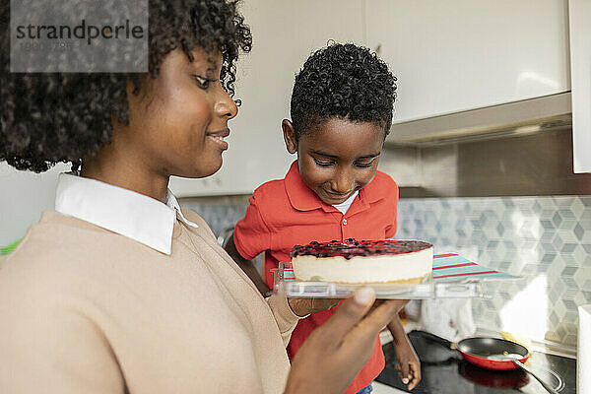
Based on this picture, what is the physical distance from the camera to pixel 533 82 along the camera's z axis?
104 cm

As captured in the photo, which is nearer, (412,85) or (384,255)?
(384,255)

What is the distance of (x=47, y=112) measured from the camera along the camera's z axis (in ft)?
1.68

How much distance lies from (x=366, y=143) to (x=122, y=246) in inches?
21.2

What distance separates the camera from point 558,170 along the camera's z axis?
1373mm

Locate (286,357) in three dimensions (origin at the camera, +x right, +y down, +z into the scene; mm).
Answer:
(-14, 241, 726)

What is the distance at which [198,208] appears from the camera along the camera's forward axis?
250 cm

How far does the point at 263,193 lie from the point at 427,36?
577 millimetres

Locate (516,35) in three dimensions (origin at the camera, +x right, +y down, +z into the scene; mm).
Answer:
(485, -353, 1058)

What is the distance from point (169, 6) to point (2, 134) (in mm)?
229

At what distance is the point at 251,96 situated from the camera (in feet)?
5.88

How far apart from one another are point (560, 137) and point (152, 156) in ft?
4.05

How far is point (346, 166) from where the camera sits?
36.8 inches

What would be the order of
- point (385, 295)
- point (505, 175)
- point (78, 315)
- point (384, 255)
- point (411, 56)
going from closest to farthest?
point (78, 315) < point (385, 295) < point (384, 255) < point (411, 56) < point (505, 175)

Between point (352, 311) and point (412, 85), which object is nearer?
point (352, 311)

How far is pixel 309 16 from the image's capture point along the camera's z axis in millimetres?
1536

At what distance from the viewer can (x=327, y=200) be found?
3.35 feet

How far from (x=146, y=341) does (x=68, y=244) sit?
0.13m

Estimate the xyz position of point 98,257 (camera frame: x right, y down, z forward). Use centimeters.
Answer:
(-20, 6, 49)

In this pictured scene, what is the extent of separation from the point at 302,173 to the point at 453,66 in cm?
48

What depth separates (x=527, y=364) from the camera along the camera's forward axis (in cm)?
136

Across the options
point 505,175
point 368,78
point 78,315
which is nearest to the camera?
point 78,315
